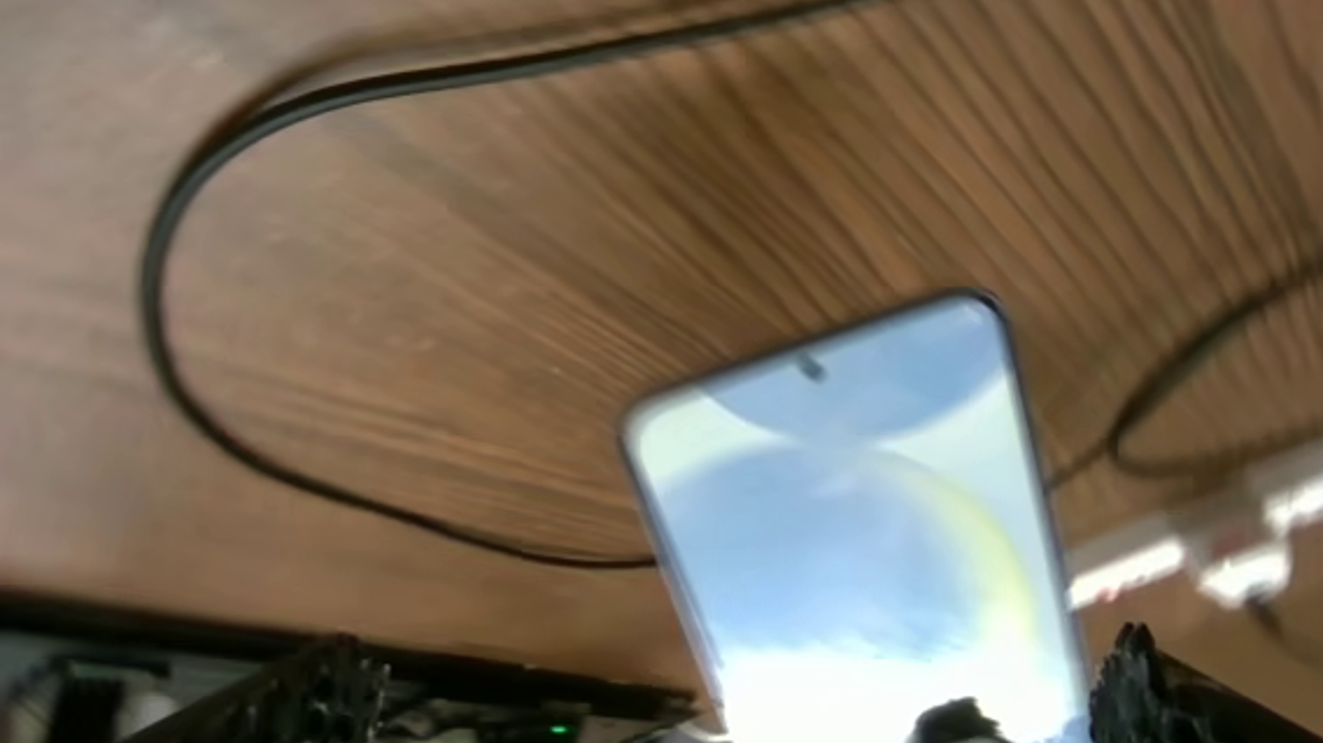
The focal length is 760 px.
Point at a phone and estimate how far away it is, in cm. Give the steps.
Pixel: (835, 466)
Edge pixels: (688, 635), (1056, 550)
Size in the image = √((1056 - 688)² + (635 - 550)²) = 378 px
Physical size ≈ 7.5 cm
Distance from the camera = focal length × physical size / size in the image = 760 × 7.5 / 378 = 15.1 cm
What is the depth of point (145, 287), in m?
0.202
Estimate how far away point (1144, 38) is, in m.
0.193
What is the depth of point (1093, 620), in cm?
67.3
